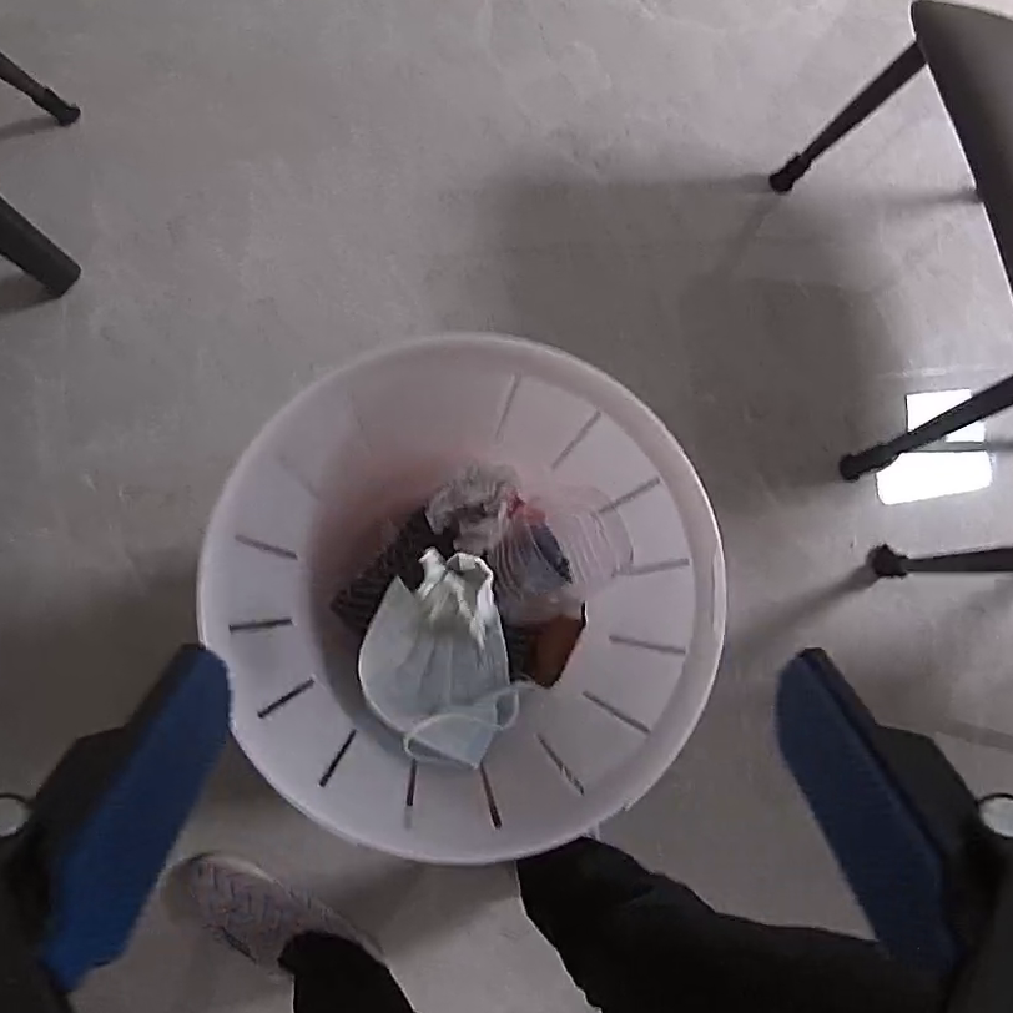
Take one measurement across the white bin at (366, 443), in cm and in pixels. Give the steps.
Physical size ≈ 25.5 cm
Edge pixels: (383, 349), (547, 847)
Size in pixels = sqrt((547 - 383)^2 + (847 - 349)^2) = 524 px
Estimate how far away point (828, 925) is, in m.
0.857
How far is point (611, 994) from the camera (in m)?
0.434
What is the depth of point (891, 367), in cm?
100.2
